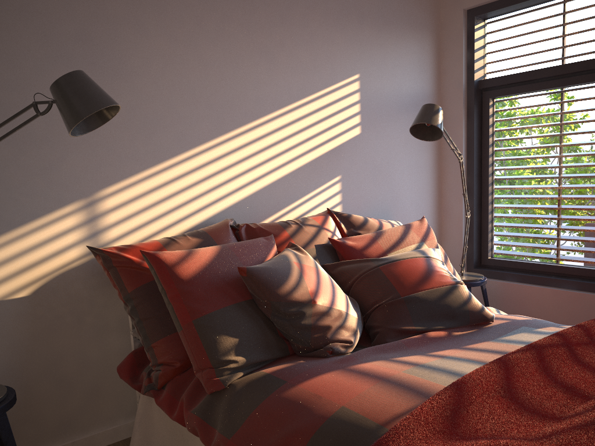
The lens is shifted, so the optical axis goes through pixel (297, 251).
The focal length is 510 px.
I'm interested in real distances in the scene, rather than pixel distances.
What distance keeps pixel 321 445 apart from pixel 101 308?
4.51ft

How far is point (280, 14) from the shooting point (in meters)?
2.90

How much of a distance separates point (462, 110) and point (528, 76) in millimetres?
478

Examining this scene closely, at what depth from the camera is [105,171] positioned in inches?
92.9

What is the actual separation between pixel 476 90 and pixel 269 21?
1713 mm

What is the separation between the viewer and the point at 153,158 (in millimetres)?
2499

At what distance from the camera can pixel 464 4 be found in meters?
3.64

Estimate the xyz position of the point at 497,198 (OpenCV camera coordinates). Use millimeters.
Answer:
(1487, -394, 3823)

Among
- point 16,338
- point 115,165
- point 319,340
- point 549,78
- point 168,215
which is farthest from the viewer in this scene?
point 549,78

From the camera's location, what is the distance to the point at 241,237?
2576 mm

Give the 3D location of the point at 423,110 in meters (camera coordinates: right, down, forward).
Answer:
(0.73, -0.81, 2.95)

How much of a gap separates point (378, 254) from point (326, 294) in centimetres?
65

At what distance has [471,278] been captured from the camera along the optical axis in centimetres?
345

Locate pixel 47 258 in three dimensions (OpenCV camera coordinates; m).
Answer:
(-1.08, 0.03, 2.23)

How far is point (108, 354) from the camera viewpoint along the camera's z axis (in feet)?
8.00

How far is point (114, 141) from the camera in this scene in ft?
7.78

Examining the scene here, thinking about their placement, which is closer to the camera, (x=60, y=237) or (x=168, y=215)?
(x=60, y=237)

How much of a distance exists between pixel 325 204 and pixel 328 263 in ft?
2.19

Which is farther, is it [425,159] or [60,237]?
[425,159]

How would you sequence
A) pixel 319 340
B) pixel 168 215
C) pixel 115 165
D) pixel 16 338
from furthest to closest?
pixel 168 215 → pixel 115 165 → pixel 16 338 → pixel 319 340

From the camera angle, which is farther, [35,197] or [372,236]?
[372,236]

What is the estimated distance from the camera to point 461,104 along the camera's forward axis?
3765 millimetres

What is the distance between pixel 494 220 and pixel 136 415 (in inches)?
112
